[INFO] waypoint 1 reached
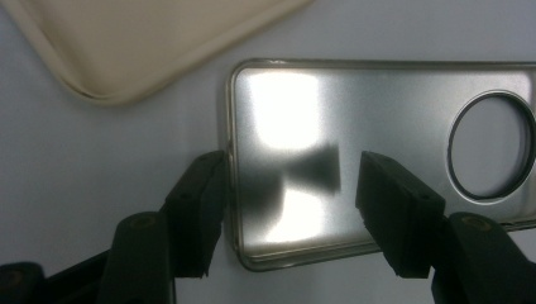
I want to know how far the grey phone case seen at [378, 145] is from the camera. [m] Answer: 0.124
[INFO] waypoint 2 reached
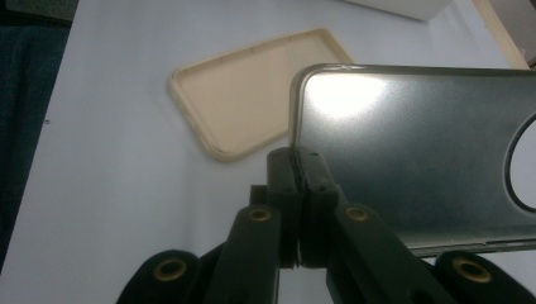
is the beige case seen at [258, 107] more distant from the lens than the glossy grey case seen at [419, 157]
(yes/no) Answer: Yes
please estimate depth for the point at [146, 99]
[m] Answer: 0.196
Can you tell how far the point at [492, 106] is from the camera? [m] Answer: 0.096
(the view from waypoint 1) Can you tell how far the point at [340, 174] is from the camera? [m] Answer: 0.122
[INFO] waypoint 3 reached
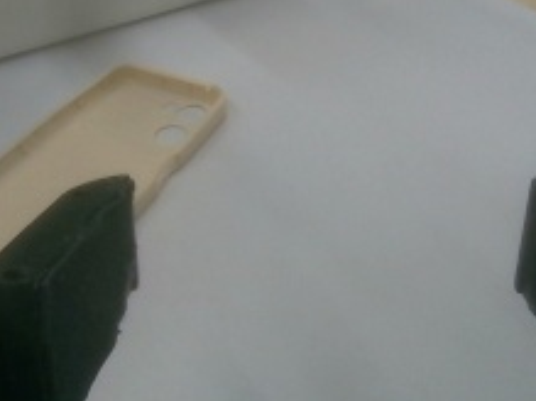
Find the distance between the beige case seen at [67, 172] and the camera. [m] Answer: 0.272
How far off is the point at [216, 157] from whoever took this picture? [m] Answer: 0.280
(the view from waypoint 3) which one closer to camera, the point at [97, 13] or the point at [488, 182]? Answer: point at [488, 182]
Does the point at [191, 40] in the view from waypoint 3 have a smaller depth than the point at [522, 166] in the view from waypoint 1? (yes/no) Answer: No
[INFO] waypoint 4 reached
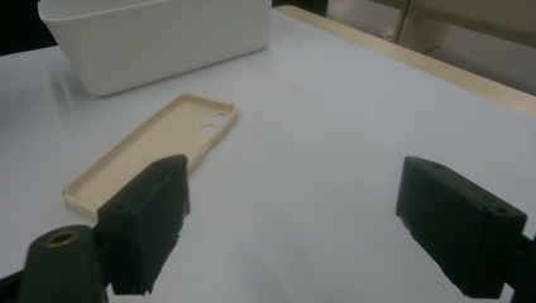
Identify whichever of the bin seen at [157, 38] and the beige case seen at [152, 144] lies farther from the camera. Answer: bin
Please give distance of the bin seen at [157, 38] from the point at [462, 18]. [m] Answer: 1.671
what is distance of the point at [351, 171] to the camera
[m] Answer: 0.245
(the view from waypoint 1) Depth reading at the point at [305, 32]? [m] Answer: 0.109
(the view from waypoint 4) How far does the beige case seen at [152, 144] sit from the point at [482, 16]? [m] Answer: 1.708
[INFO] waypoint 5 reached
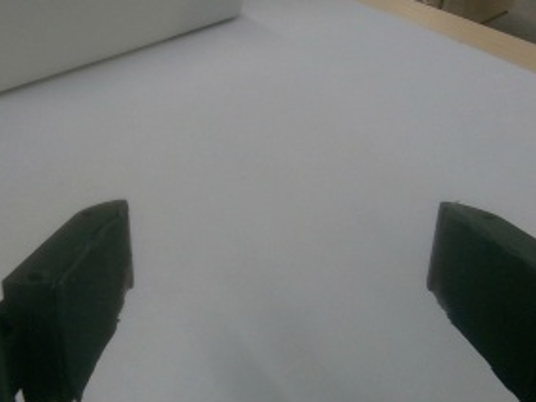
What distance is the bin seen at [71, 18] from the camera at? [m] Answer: 0.316
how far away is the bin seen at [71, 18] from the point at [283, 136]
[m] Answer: 0.199
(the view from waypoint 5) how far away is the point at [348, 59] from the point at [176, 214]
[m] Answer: 0.219
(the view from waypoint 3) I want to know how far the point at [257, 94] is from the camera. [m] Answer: 0.318
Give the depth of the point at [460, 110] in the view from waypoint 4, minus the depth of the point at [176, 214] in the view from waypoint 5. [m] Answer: 0.069
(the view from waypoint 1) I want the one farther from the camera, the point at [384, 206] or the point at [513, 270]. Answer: point at [384, 206]
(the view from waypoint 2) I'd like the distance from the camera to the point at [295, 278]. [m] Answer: 0.174
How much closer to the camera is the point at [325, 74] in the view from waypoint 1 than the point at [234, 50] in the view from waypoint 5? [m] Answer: 0.259
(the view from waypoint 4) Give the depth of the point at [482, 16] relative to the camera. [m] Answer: 1.337
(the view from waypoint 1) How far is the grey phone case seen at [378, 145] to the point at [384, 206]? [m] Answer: 0.053
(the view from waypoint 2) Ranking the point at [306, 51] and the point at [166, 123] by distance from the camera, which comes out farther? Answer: point at [306, 51]
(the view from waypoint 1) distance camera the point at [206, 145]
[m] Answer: 0.106
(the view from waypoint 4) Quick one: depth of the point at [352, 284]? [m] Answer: 0.175
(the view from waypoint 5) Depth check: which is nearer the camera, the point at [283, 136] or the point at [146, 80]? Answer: point at [283, 136]
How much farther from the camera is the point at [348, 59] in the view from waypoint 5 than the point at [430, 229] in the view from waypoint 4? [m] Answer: 0.281
